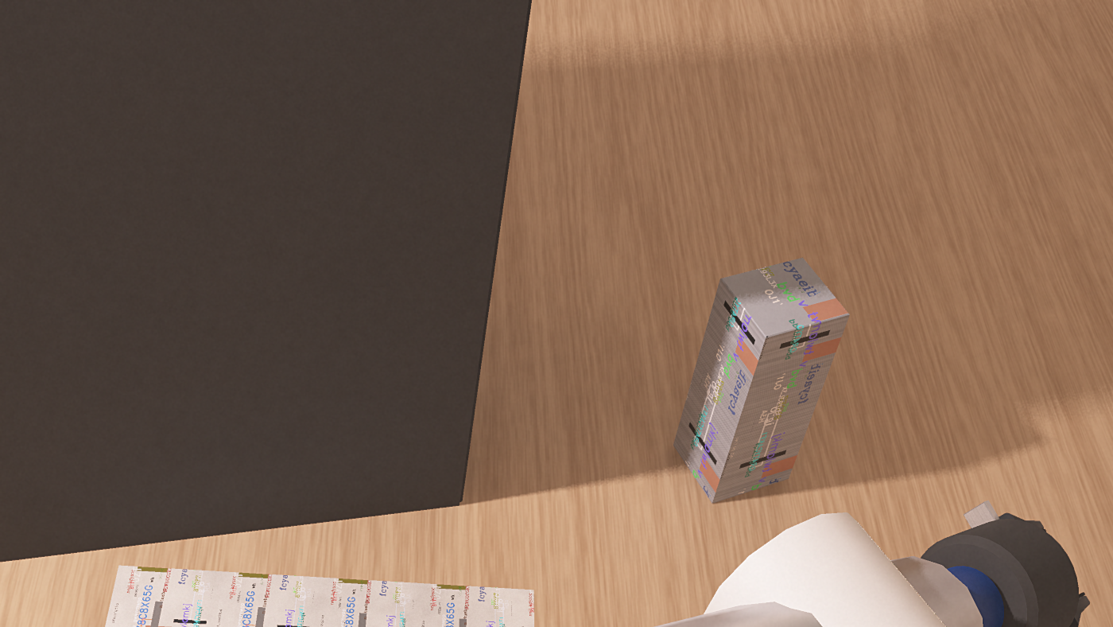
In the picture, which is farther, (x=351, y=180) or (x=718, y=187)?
(x=718, y=187)

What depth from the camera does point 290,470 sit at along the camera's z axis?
1078 mm

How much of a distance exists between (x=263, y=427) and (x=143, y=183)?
0.233 m

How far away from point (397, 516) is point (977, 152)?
0.769 m

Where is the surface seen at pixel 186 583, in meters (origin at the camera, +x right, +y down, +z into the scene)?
(-0.262, 0.191, 1.077)

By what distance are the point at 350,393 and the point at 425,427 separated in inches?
2.81

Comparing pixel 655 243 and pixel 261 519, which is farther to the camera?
pixel 655 243

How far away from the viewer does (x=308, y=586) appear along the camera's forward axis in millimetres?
1088

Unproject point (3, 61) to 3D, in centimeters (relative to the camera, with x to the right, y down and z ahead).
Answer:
(-28.6, -13.0, 78.7)

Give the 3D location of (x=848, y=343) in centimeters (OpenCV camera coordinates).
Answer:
(25.8, 2.6, 134.1)

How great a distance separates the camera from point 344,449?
1077 mm

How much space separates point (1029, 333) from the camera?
138.2cm

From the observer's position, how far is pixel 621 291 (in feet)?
4.431

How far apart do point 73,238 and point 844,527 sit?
1.546ft

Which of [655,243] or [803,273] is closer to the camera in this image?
[803,273]

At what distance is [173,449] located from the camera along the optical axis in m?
1.031

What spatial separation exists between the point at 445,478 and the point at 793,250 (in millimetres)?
459

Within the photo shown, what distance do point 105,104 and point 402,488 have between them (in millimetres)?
409

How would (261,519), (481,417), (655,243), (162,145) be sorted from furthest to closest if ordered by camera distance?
(655,243), (481,417), (261,519), (162,145)

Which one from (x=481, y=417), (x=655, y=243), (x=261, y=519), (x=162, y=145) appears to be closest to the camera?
(x=162, y=145)

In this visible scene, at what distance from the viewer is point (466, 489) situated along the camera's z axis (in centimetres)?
117.0

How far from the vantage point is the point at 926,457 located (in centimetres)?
125.6

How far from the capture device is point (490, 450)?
3.938 feet
